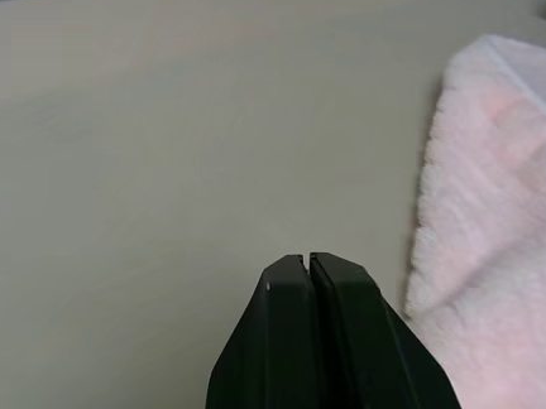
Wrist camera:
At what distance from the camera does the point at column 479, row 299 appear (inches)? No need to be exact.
6in.
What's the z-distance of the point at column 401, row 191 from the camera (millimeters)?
236mm.
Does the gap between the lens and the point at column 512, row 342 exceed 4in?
Yes.
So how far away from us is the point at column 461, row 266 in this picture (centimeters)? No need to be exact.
19cm.
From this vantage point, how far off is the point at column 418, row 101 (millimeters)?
312mm.
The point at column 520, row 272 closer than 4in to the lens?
No.
